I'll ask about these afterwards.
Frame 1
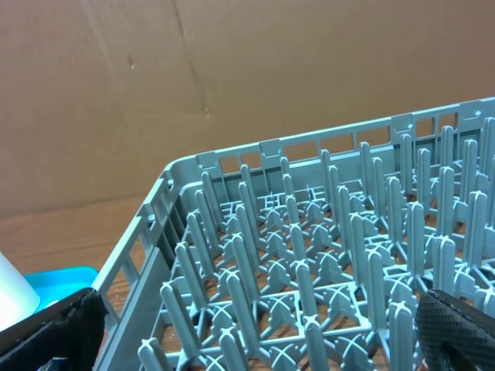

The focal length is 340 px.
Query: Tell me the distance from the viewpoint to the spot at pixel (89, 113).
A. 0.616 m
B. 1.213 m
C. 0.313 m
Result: A.
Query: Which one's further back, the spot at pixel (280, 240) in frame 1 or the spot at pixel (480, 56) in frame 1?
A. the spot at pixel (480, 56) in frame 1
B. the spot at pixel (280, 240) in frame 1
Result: A.
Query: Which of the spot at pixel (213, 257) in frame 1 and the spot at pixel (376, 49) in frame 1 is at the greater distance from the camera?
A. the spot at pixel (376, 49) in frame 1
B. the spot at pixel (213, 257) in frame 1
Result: A.
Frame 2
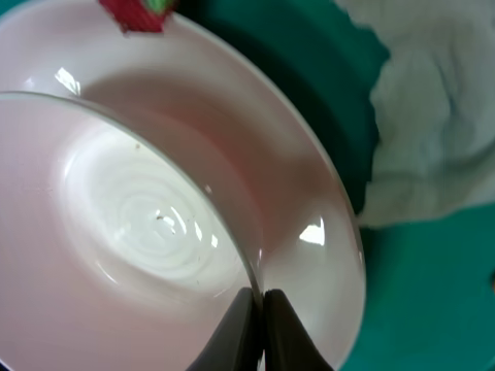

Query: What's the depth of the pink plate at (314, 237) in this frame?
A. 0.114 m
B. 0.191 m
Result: A.
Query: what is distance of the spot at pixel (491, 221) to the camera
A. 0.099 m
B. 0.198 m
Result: A.
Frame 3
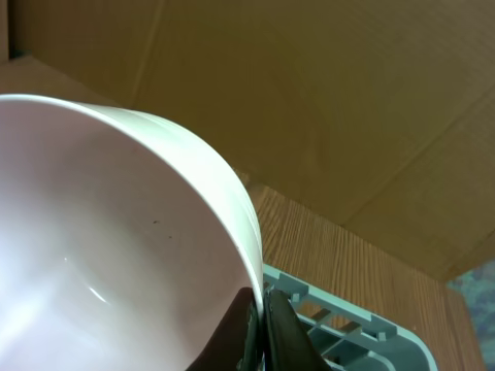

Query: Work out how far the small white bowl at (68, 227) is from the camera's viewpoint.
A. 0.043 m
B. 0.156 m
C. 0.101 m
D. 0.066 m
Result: B.
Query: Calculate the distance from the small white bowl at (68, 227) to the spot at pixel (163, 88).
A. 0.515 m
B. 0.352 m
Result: B.
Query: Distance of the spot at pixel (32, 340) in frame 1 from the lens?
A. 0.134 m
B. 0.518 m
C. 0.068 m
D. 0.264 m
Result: C.
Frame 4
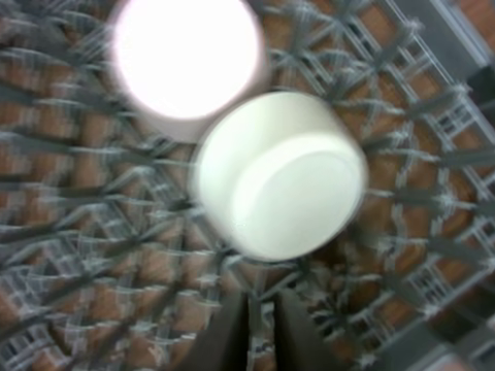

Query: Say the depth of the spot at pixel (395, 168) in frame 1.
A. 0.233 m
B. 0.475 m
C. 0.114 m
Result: B.
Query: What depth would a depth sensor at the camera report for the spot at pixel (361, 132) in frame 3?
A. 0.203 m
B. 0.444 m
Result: B.
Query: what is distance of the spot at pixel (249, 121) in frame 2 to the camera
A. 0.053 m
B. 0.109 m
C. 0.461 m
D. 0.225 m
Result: B.
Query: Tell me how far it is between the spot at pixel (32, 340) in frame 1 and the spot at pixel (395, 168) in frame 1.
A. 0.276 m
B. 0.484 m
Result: B.
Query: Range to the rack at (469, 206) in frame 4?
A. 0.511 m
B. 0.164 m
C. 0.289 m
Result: C.
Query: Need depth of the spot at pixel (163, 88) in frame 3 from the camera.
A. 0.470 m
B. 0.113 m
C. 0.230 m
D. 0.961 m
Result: A.
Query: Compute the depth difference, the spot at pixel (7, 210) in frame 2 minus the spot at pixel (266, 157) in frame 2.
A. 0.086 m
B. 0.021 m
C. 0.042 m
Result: B.
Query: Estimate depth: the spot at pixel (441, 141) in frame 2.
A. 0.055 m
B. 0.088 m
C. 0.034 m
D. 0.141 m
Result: B.
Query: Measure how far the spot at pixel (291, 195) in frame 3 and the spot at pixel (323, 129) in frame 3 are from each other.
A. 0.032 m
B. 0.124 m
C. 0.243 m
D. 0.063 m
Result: B.
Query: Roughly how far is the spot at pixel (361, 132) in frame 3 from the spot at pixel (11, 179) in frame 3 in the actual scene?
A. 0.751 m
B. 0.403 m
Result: B.
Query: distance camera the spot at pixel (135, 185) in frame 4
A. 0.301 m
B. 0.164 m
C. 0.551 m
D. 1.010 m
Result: A.
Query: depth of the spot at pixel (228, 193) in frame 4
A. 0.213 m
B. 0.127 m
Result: A.
